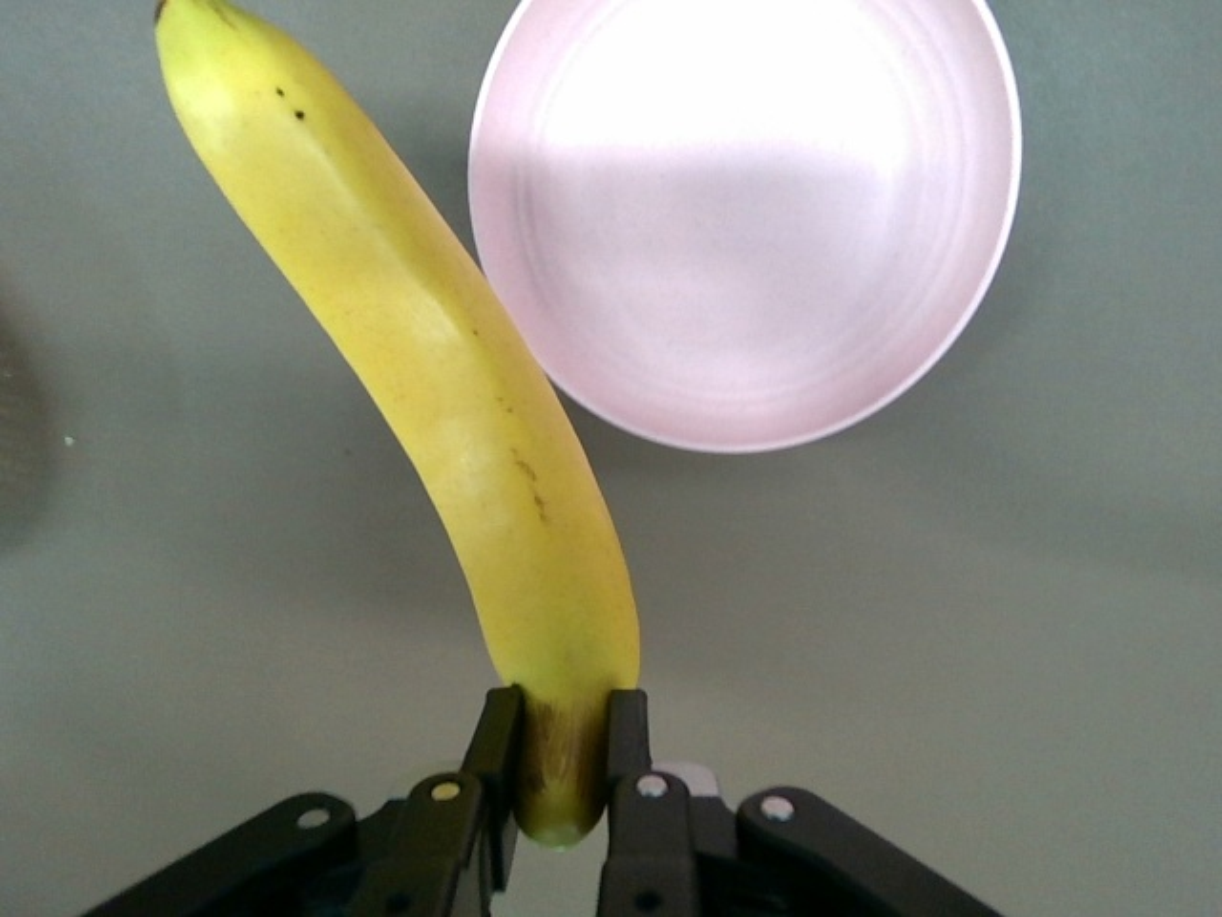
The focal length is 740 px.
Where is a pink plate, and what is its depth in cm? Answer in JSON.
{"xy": [745, 201], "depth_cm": 28.0}
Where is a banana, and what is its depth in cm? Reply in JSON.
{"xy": [294, 153], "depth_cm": 11.3}
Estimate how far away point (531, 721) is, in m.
0.143
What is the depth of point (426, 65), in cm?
29.5
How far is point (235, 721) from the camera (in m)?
0.488
